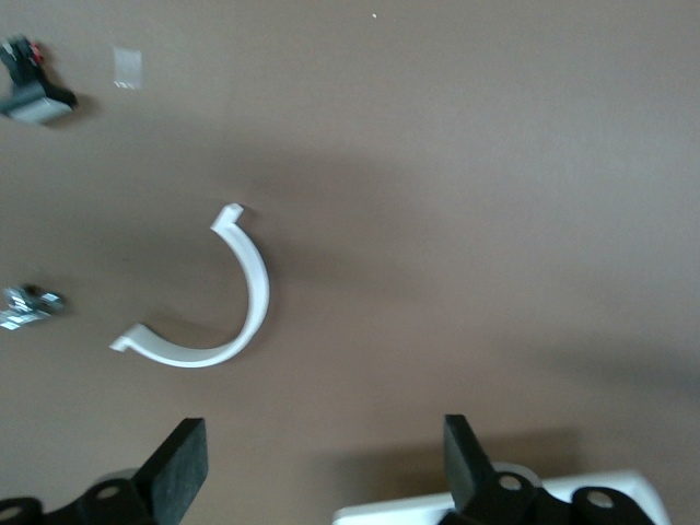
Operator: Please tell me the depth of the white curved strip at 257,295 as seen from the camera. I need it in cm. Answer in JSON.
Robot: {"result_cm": 39.7}
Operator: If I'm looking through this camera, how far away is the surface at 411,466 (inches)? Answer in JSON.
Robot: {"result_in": 17.5}
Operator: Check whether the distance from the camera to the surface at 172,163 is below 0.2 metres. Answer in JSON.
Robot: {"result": false}
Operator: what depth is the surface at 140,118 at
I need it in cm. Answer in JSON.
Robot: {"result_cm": 37.4}
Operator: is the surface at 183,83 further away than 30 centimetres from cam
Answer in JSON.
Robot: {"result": true}
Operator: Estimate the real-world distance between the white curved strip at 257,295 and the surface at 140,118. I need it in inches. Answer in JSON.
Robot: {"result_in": 7.4}
